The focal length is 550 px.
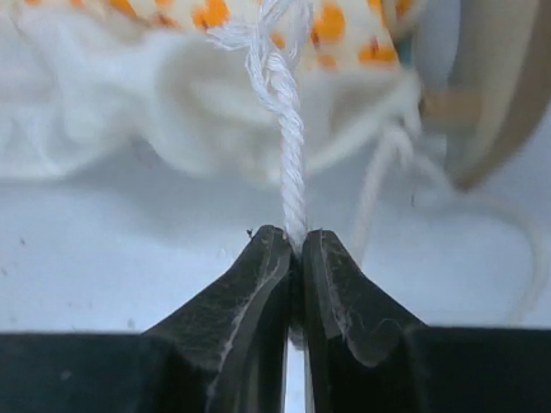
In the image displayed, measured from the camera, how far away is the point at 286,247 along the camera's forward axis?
0.409 ft

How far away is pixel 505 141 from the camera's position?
0.587 ft

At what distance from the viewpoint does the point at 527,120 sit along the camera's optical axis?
0.167 metres

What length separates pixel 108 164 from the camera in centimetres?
37.0

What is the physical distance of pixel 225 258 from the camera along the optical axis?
1.151ft

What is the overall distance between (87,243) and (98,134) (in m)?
0.188

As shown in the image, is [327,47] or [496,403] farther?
[327,47]

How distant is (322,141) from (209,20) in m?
0.062

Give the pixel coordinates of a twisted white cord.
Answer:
(284, 120)

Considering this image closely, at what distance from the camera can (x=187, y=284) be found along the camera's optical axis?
1.160 ft

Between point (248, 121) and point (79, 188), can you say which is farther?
point (79, 188)

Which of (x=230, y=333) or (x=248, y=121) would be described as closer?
(x=230, y=333)

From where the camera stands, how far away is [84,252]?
0.369 metres

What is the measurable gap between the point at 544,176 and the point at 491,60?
16.3cm

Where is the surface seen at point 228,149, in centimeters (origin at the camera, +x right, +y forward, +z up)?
(-1.7, 20.1, 2.1)

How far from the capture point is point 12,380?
0.033m

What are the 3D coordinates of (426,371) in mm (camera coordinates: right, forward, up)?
(11, 38, -11)
